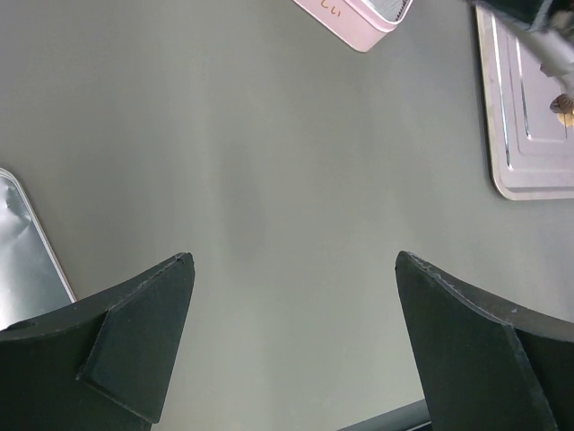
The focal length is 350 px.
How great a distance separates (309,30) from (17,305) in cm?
36.9

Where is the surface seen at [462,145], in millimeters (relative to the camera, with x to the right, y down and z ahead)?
(218, -91, 444)

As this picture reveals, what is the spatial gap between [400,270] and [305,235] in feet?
0.702

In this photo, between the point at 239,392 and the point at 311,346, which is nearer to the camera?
the point at 239,392

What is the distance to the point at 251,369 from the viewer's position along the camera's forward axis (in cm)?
32.6

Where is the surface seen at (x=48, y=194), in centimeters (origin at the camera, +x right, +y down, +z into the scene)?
(-19.3, -1.7, 27.6)

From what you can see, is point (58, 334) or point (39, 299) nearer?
point (58, 334)

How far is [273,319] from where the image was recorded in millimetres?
337

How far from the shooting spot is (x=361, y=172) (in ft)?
1.263

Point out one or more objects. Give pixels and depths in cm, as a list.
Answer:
- silvery lid (27, 252): 26.5 cm

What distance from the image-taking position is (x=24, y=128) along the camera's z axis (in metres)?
0.273

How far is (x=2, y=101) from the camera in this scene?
10.61 inches

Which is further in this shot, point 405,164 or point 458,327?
point 405,164

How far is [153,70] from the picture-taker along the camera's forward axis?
31.3 cm

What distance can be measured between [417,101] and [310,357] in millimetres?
318

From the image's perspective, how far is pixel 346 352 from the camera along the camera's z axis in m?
0.363

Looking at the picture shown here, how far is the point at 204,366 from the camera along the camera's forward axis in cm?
31.1

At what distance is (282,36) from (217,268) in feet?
0.804
